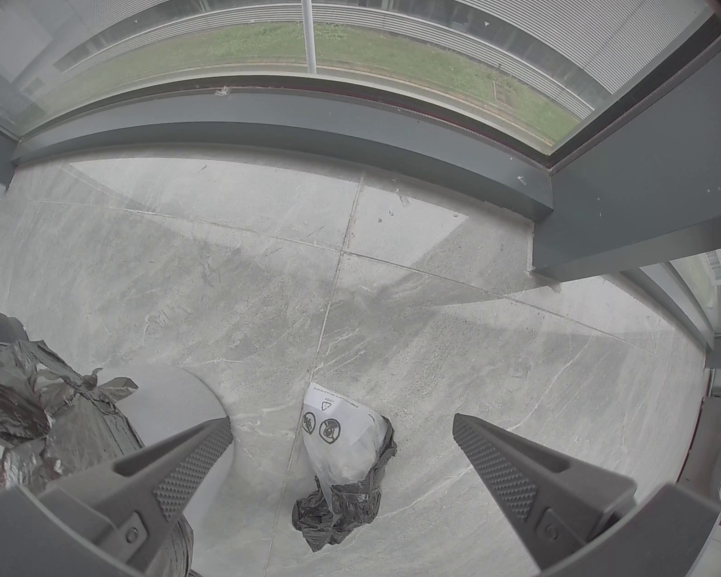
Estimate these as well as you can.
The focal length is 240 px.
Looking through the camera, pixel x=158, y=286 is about 24 centimetres away.
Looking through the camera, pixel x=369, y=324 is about 27 centimetres away.
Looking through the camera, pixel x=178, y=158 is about 26 centimetres away.
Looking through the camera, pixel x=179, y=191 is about 26 centimetres away.
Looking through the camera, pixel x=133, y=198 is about 25 centimetres away.
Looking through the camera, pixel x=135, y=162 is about 25 centimetres away.
